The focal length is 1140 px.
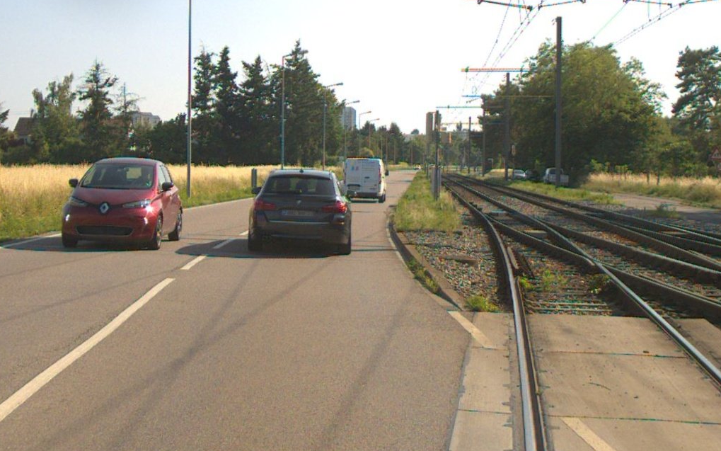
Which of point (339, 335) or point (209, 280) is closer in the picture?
point (339, 335)

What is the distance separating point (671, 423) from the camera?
712cm

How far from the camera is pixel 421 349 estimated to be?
964cm

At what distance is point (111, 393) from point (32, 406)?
1.94 ft

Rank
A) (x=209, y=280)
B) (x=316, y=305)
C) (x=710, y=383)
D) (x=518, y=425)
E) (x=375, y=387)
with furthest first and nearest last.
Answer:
(x=209, y=280) → (x=316, y=305) → (x=710, y=383) → (x=375, y=387) → (x=518, y=425)

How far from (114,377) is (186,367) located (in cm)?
61

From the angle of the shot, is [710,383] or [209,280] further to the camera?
[209,280]

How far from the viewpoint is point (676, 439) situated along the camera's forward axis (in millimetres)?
6709

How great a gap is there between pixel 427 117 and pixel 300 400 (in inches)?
1467

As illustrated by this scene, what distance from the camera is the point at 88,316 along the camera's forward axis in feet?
36.1

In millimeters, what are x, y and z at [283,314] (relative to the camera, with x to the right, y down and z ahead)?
(-786, 860, 11606)

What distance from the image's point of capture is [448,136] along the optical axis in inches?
1743

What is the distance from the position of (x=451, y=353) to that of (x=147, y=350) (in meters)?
2.48

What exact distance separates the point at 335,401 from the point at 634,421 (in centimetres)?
186

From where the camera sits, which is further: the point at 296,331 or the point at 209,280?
the point at 209,280

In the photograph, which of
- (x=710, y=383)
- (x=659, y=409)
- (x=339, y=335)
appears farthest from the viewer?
(x=339, y=335)

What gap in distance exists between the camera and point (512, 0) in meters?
29.7

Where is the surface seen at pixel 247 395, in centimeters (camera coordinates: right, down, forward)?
(-73, 105, 748)

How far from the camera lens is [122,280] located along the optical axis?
47.2 ft

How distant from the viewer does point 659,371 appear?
8.99m

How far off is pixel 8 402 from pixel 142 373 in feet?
4.39

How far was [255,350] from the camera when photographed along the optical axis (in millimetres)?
9282

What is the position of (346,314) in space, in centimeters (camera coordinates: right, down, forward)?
(-15, 87, 1182)
